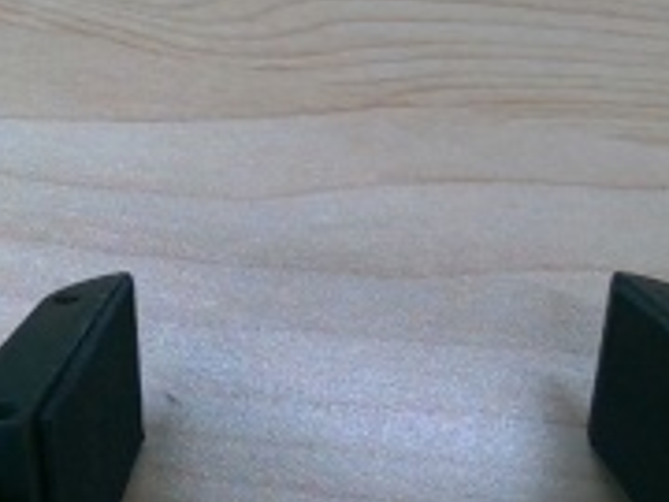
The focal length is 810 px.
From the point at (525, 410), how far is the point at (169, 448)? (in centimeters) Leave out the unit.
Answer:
4.8
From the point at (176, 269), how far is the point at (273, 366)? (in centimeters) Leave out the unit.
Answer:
2.1
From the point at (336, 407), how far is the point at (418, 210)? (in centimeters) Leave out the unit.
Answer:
3.6
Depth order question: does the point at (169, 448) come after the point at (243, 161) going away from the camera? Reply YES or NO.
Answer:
NO
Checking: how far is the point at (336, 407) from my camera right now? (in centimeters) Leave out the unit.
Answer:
10.8
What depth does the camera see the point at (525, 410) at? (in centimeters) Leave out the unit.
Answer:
11.0
